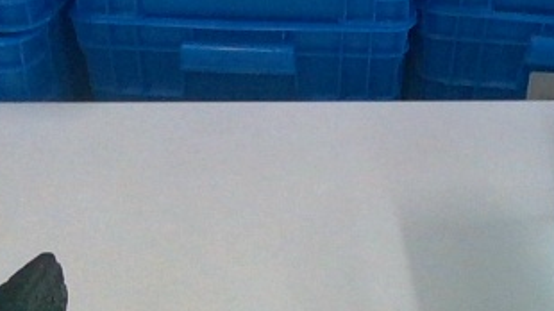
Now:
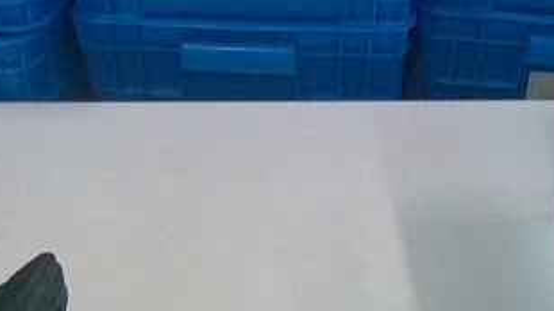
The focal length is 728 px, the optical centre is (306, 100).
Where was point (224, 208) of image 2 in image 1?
[224, 208]
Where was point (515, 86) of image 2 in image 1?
[516, 87]
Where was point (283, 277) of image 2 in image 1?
[283, 278]
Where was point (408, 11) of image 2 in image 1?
[408, 11]
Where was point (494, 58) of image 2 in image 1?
[494, 58]
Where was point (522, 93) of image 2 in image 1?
[523, 94]
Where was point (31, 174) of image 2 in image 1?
[30, 174]
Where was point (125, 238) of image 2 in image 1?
[125, 239]
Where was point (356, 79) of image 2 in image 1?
[356, 79]
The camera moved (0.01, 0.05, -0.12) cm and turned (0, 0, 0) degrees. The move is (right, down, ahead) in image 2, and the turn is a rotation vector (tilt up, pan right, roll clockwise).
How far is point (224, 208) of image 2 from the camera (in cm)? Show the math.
In image 1: (224, 208)
Lens distortion: small
With the camera's turn undone = (224, 208) rotated by (0, 0, 0) degrees = (224, 208)
Shift in x = 224 - 224 = 0 px, too small to triangulate
Depth by eye ≈ 50.6 cm
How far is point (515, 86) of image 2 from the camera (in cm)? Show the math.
In image 1: (516, 87)
Lens distortion: small
With the camera's turn undone = (516, 87) rotated by (0, 0, 0) degrees = (516, 87)
Shift in x = 516 - 515 = 1 px, too small to triangulate
Depth by eye ≈ 70.8 cm
